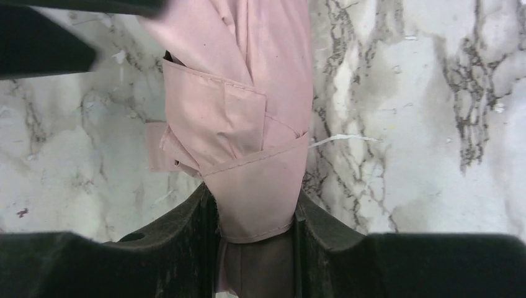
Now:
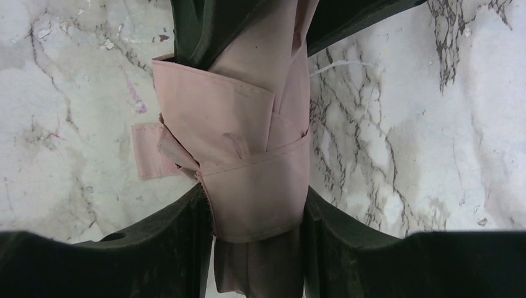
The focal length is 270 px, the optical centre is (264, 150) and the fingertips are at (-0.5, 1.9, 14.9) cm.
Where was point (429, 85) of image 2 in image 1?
[446, 165]
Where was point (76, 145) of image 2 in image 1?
[105, 192]
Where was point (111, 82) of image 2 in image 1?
[132, 143]
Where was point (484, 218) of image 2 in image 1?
out of view
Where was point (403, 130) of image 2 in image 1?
[411, 210]
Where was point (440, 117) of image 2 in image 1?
[461, 200]
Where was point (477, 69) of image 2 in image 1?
[516, 149]
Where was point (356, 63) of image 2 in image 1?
[357, 138]
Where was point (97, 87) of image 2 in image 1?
[122, 147]
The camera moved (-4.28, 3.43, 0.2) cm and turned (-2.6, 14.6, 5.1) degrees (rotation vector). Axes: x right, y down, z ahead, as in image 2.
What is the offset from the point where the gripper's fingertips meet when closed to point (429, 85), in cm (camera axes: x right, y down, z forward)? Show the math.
In image 1: (446, 165)
Lens distortion: small
With the camera's turn undone = (446, 165) rotated by (2.6, -14.6, -5.1) degrees = (359, 140)
Shift in x = 359 − 429 = -70 px
Pixels from centre = 359 − 264 = 95 px
Depth = (focal length × move right − pixels from centre × move ahead) ÷ shift = (270 × (-4.28) − 95 × 0.2) ÷ (-70) = (-1155.6 − 19) ÷ (-70) = -1174.6 ÷ (-70) = 16.8 cm
Right of the camera = (x − centre x) × depth ÷ focal length = (429 − 264) × 16.8 ÷ 270 = 10.3 cm
Down from the camera = (y − centre y) × depth ÷ focal length = (85 − 150) × 16.8 ÷ 270 = -4.0 cm
From the fingertips = (right, down, depth) − fingertips = (10.3, -4.0, 16.8) − (-0.5, 1.9, 14.9) = (10.8, -5.9, 1.9) cm
Would the fingertips close on that exact spot? no
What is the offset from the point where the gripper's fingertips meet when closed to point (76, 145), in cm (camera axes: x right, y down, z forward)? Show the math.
In image 1: (105, 192)
Lens distortion: small
With the camera's turn undone = (105, 192) rotated by (2.6, -14.6, -5.1) degrees = (1, 207)
Shift in x = 1 − 76 = -75 px
Pixels from centre = 1 − 264 = -263 px
Depth = (focal length × move right − pixels from centre × move ahead) ÷ shift = (270 × (-4.28) − (-263) × 0.2) ÷ (-75) = (-1155.6 − (-52.6)) ÷ (-75) = -1103 ÷ (-75) = 14.7 cm
Right of the camera = (x − centre x) × depth ÷ focal length = (76 − 264) × 14.7 ÷ 270 = -10.2 cm
Down from the camera = (y − centre y) × depth ÷ focal length = (145 − 150) × 14.7 ÷ 270 = -0.3 cm
From the fingertips = (right, down, depth) − fingertips = (-10.2, -0.3, 14.7) − (-0.5, 1.9, 14.9) = (-9.7, -2.2, -0.2) cm
Would the fingertips close on that exact spot? no
